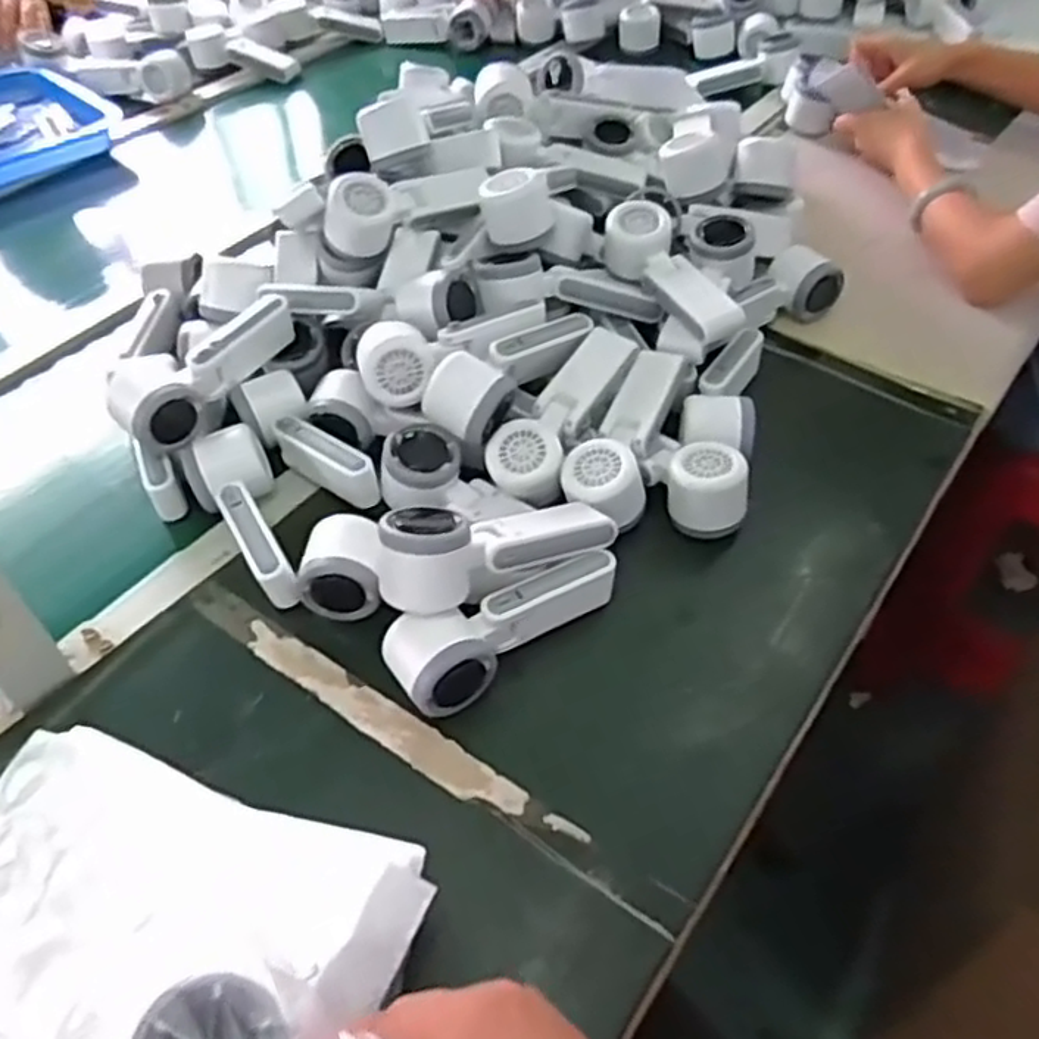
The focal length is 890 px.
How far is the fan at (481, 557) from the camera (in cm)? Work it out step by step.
Edges: (379, 545), (615, 539)
Physical span ≈ 15.8 cm
Span in pixels = sqrt((615 - 379)^2 + (545 - 539)^2) = 236 px
Distance from the camera = focal length * physical span / span in pixels = 890 * 15.8 / 236 = 59.6 cm
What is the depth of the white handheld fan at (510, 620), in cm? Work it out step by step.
Edges: (382, 660), (614, 580)
Physical span ≈ 16.2 cm
Span in pixels = sqrt((614 - 382)^2 + (660 - 580)^2) = 245 px
Distance from the camera = focal length * physical span / span in pixels = 890 * 16.2 / 245 = 58.8 cm
